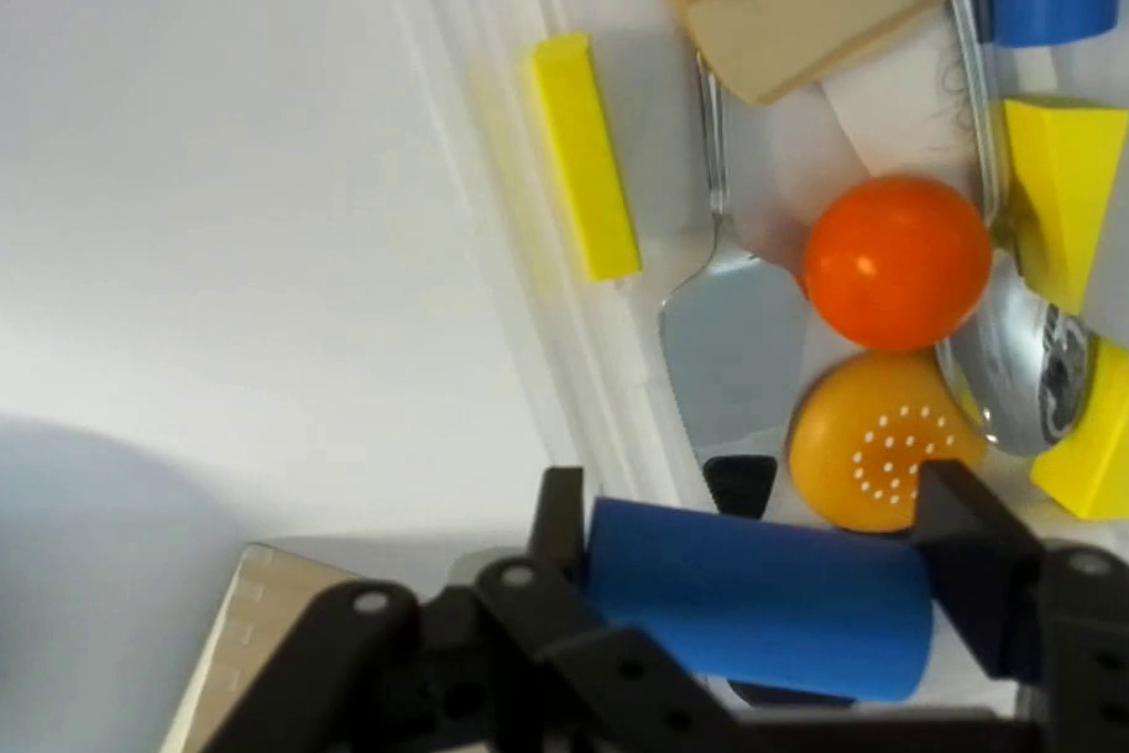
How long would the yellow bar at (585, 158) be if I held it up to a ruler? Use a full sentence. Judging from the image, the yellow bar at (585, 158) is about 69 mm long.
How wide should I open the fingers to get around the yellow bar at (585, 158)? Use a full sentence. The span of the yellow bar at (585, 158) from edge to edge is 17 mm.
How far back from the lens is the spoon at (1005, 357)? Use a full sentence. The spoon at (1005, 357) appears at a camera distance of 299 mm.
I'm wondering how far the spoon at (1005, 357) is from the yellow wedge at (1065, 186). Use a full sentence. The straight-line distance between the yellow wedge at (1065, 186) and the spoon at (1005, 357) is 60 mm.
What is the distance between the camera and the orange ball at (898, 263)? Use a full sentence. Looking through the camera, the orange ball at (898, 263) is about 266 mm away.
